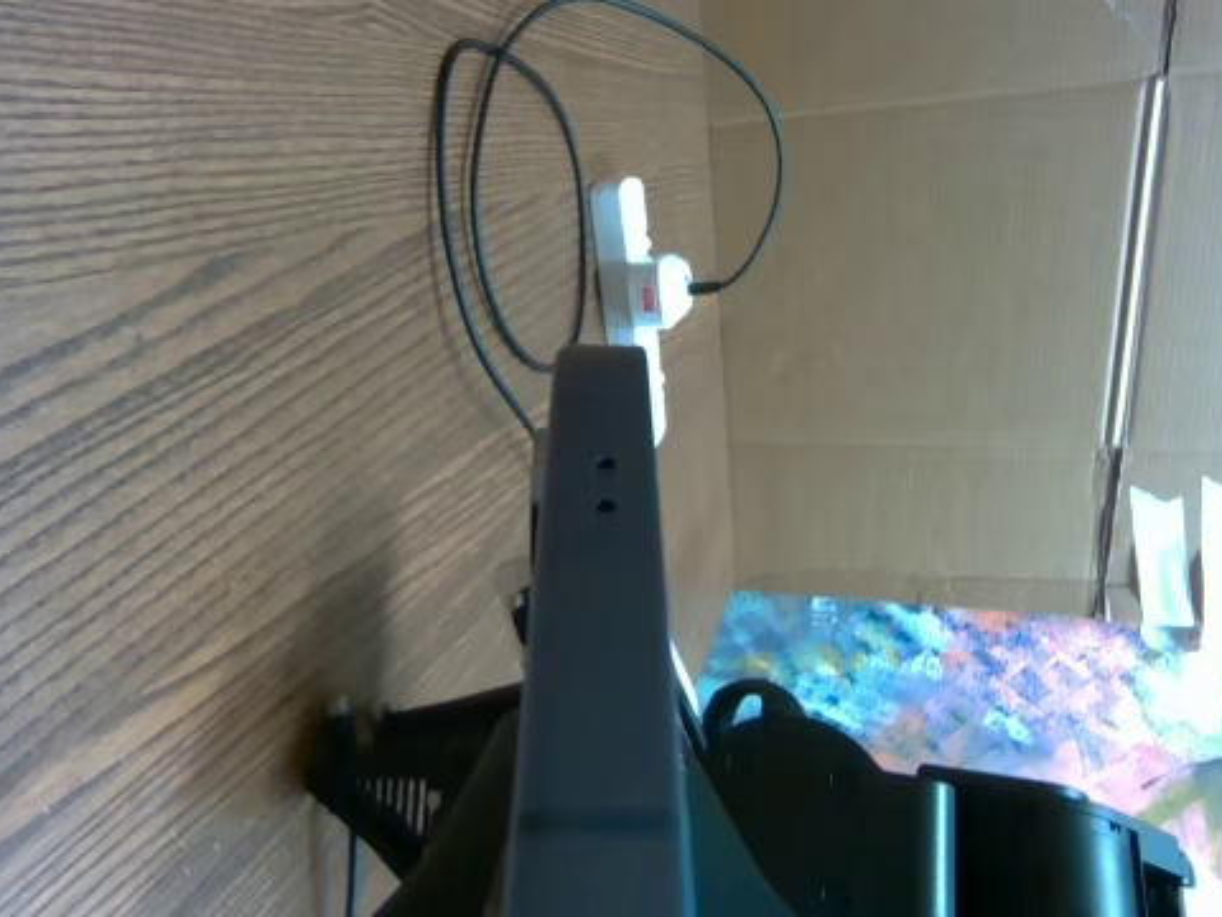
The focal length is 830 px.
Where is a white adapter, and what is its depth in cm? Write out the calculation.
Pixel: (642, 281)
Edges: (605, 314), (691, 303)
Apparent size = √((691 - 605)² + (314 - 303)²) = 87 px
Real size ≈ 6.4 cm
Depth = focal length · real size / apparent size = 830 · 6.4 / 87 = 61.1 cm
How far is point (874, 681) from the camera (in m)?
1.108
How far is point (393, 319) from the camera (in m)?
0.368
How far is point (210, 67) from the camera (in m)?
0.269
